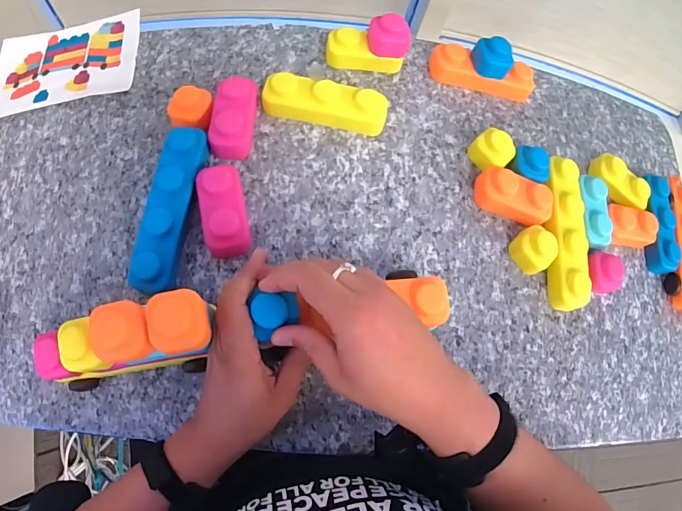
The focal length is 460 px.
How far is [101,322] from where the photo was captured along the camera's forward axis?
302 mm

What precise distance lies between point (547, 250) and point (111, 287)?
1.504 feet

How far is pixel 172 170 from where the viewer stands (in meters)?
0.43

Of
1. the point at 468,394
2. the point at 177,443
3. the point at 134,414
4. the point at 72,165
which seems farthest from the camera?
the point at 72,165

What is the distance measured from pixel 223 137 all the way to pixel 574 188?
39.5 cm

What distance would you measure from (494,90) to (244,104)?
1.021 feet

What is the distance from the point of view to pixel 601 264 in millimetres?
477

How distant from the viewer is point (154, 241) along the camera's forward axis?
410mm

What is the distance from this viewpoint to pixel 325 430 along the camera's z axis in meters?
0.42

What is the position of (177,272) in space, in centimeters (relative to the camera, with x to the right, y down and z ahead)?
(-16.4, 1.4, 44.5)

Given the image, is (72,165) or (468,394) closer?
(468,394)

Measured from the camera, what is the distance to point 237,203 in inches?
17.03

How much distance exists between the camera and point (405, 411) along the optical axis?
0.30m

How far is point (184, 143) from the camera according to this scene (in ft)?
1.43

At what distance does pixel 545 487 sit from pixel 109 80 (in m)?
0.63

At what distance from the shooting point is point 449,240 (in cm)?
48.9

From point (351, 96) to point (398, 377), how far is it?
31.0 centimetres

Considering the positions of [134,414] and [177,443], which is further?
[134,414]

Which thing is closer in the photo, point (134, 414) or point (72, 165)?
point (134, 414)

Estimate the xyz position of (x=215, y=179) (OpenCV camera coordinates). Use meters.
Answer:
(-0.120, -0.077, 0.436)

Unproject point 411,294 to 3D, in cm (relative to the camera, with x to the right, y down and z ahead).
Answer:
(6.1, 3.3, 39.8)

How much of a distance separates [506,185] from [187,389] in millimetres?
390

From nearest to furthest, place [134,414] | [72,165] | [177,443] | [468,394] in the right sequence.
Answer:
[468,394] → [177,443] → [134,414] → [72,165]
